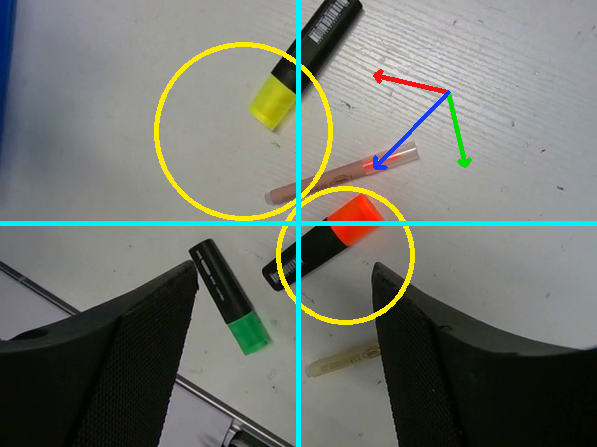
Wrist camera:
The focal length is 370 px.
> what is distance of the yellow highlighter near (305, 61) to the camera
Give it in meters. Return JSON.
{"value_m": 0.254}
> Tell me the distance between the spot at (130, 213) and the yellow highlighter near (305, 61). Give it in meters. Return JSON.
{"value_m": 0.211}
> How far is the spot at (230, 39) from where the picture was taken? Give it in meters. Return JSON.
{"value_m": 0.280}
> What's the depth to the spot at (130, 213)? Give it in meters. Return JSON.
{"value_m": 0.341}
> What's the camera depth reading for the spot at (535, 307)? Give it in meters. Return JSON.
{"value_m": 0.254}
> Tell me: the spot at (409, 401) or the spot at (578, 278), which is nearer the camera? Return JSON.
{"value": "spot at (409, 401)"}
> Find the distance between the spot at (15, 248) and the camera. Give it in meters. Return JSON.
{"value_m": 0.398}
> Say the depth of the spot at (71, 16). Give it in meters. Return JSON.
{"value_m": 0.318}
